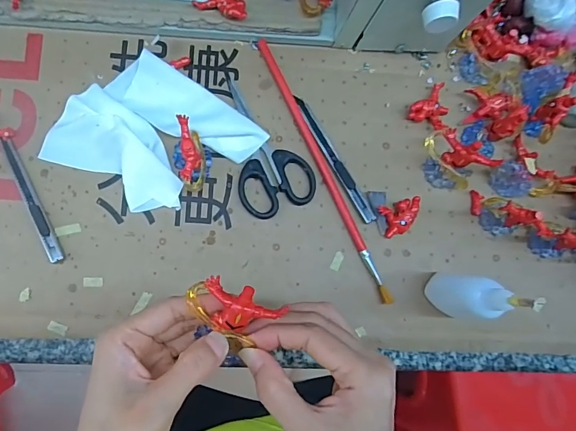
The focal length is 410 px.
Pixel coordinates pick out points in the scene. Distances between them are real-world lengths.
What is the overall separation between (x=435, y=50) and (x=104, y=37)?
316mm

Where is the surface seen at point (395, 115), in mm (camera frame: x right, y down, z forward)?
(99, -94, 415)

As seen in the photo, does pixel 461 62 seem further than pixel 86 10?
Yes

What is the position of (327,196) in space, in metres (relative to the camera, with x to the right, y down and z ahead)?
(0.033, -0.016, 0.382)

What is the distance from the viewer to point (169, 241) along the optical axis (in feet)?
1.13

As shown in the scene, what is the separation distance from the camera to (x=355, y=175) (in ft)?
1.29

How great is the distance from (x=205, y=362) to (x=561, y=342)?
0.35 meters

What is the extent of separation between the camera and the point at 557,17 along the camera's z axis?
424 millimetres

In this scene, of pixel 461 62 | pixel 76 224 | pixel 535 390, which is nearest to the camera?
pixel 76 224

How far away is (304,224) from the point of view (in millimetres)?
374

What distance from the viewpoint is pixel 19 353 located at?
31.0cm

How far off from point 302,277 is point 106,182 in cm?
19.0

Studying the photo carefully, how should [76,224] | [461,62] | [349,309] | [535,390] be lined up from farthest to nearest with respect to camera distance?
[535,390] → [461,62] → [349,309] → [76,224]

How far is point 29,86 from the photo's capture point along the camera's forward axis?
0.34 meters

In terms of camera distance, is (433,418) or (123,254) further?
(433,418)

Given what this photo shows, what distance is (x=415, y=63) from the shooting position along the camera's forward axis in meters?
0.43

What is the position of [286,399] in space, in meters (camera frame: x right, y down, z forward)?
(-0.002, 0.102, 0.225)

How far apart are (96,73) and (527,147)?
0.41m

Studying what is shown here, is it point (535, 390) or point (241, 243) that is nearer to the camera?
point (241, 243)

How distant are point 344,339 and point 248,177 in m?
0.17

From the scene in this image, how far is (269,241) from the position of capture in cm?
36.3

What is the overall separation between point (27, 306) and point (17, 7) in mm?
258

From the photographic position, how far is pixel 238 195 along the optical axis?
364 mm
